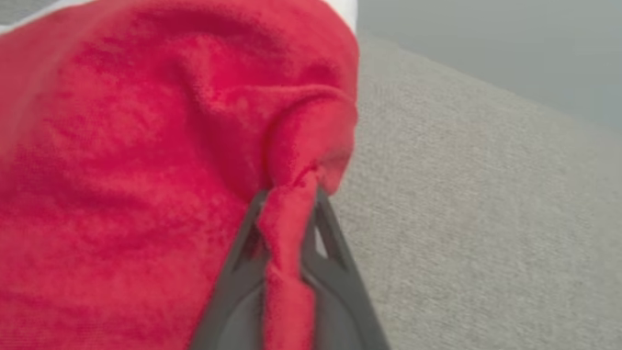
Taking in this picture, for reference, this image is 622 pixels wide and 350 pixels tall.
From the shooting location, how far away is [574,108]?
2.100 feet

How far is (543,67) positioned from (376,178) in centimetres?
50.9

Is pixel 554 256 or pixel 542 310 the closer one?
pixel 542 310

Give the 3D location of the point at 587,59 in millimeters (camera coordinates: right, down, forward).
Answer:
(352, -148, 592)

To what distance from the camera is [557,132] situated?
12.20 inches

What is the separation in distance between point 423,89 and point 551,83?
0.422 meters

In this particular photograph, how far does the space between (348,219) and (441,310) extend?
0.160ft

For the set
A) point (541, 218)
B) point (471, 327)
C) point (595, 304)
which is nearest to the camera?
point (471, 327)

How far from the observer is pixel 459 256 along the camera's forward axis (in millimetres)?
196

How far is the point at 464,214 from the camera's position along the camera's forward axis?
21.5 centimetres

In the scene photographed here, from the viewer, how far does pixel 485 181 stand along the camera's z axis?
0.240 metres

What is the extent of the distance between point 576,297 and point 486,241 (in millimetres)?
43

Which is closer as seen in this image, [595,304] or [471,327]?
[471,327]

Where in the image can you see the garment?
[41,205]

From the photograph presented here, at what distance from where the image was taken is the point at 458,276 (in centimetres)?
18.8

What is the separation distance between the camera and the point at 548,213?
23.8 centimetres

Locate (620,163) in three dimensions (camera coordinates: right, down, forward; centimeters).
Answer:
(20.3, -0.7, 30.7)

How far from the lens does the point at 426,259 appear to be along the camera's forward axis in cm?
18.9
